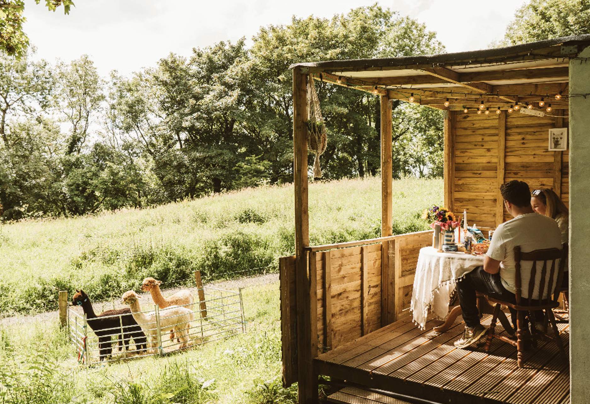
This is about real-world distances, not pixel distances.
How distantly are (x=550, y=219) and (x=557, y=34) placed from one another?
2439 cm

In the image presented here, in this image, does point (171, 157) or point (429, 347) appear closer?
point (429, 347)

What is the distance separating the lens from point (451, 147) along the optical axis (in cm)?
919

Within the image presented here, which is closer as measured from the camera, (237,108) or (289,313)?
(289,313)

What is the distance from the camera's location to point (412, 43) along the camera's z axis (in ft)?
105

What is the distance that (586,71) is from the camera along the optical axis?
333 cm

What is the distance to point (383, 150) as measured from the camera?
6253 mm

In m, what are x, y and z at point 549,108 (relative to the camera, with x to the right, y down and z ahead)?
(3.90, -1.43, 7.52)

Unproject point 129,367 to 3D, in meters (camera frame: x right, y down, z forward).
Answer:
(-2.38, 2.38, 7.08)

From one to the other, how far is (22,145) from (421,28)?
978 inches

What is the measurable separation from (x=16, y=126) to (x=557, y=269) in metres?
29.4

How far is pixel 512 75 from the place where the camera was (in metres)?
5.53

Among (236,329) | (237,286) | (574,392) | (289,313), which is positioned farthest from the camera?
(237,286)

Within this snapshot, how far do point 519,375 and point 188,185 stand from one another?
86.8ft

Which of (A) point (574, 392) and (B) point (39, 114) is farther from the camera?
(B) point (39, 114)

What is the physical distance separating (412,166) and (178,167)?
1545 centimetres

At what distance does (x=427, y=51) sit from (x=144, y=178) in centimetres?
1987

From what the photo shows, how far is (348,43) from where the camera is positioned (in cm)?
2968

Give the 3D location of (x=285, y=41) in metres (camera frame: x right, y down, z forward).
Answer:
(-0.60, -9.92, 30.47)

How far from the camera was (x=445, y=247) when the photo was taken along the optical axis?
17.0 ft

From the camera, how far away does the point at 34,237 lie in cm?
1591

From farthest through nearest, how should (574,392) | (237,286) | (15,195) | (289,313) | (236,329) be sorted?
(15,195) → (237,286) → (236,329) → (289,313) → (574,392)

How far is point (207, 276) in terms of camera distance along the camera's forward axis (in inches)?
518
